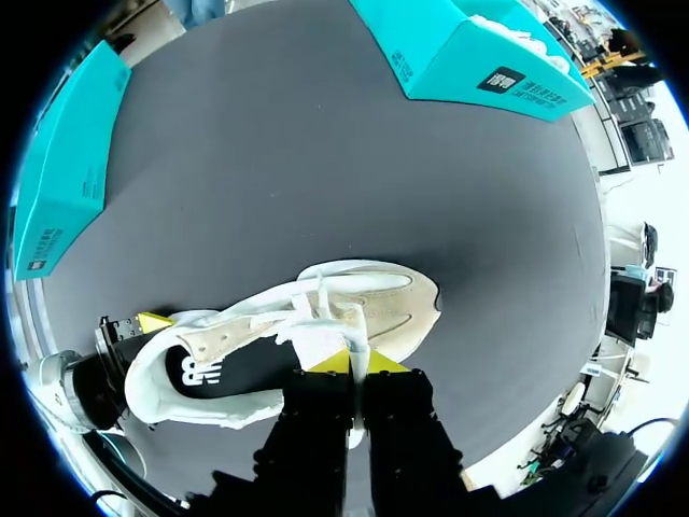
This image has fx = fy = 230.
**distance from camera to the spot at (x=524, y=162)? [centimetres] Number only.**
25.3

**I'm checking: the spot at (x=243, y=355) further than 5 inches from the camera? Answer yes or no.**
yes

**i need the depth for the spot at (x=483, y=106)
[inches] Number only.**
9.2

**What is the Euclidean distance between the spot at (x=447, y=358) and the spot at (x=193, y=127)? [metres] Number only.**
0.410

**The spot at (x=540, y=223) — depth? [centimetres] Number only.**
26.5

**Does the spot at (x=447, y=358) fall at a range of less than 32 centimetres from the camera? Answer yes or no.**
yes

